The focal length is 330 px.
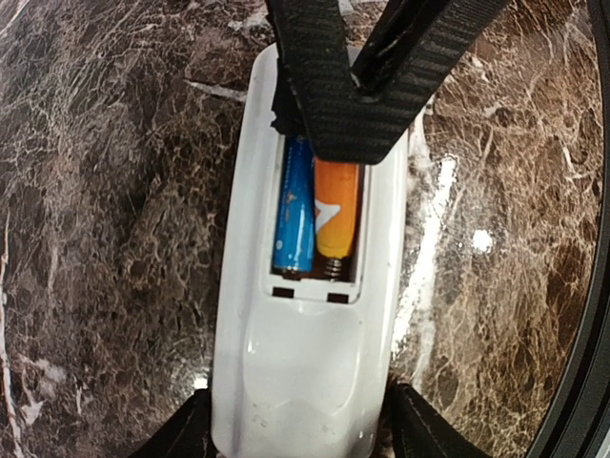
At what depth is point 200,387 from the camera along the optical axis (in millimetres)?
96

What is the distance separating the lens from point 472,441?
0.302 ft

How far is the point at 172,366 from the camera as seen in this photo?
3.80 inches

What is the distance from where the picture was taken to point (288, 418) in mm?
76

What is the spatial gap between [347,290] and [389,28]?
0.063m

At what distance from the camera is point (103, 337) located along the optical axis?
98mm

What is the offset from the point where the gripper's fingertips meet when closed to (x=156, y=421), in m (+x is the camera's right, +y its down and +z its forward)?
(-0.052, 0.013, 0.002)

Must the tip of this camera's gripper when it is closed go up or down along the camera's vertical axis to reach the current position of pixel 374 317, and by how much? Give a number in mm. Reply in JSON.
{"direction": "up", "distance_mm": 32}

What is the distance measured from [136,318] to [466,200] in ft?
0.390

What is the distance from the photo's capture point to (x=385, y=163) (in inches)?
3.36

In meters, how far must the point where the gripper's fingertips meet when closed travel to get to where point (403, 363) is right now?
0.034

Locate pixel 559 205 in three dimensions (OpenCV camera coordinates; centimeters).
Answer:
(10.5, -1.0, 10.1)

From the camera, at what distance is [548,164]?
0.103 metres

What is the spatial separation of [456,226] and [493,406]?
0.070 meters

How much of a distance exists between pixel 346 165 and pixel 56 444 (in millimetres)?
157

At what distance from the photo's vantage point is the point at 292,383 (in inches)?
3.02

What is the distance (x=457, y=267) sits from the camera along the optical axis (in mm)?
99

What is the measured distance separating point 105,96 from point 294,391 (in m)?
0.125

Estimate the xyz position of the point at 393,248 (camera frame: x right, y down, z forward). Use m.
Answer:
(0.025, 0.005, 0.083)

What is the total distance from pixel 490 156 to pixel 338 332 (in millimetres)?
84

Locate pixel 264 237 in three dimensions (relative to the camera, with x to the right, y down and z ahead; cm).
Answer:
(-0.8, 0.2, 8.2)

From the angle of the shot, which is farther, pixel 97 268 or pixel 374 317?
pixel 97 268

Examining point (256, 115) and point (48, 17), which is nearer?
point (256, 115)

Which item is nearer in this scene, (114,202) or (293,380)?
(293,380)

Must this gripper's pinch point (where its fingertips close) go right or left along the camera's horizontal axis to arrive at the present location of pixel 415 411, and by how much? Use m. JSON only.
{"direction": "right", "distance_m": 0.029}
